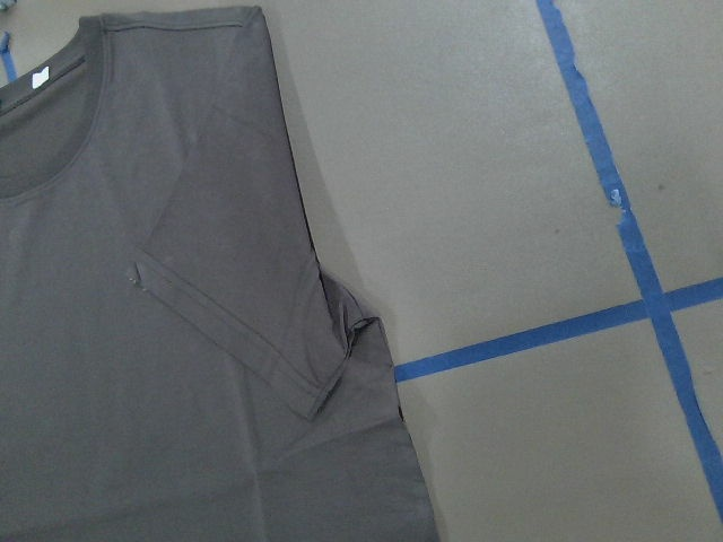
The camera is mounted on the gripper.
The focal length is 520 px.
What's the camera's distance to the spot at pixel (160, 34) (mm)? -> 383 millimeters.
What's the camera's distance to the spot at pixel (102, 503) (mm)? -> 372 millimeters.
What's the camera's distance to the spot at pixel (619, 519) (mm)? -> 266 millimeters.
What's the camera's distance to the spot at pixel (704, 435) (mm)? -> 256 millimeters.
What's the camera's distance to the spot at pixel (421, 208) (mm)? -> 311 millimeters.
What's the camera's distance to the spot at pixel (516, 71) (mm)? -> 298 millimeters.
